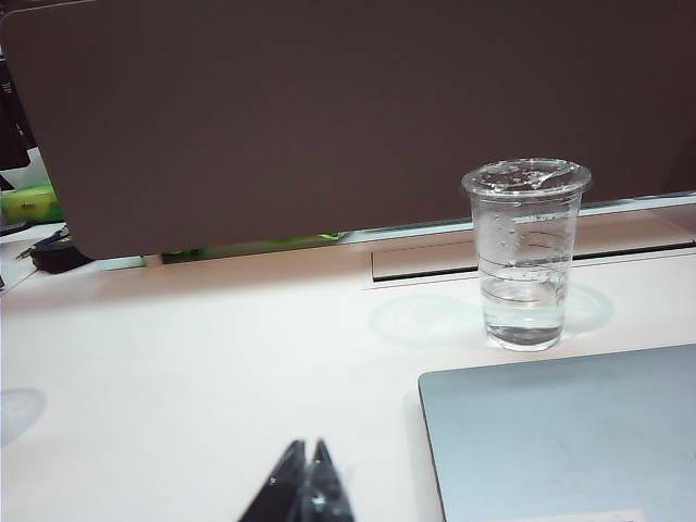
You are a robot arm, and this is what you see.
the cup seen at 525,200 distance (gripper tips): 303 mm
the laptop seen at 576,439 offset left or right: 139 mm right
the laptop seen at 576,439 distance to camera: 297 mm
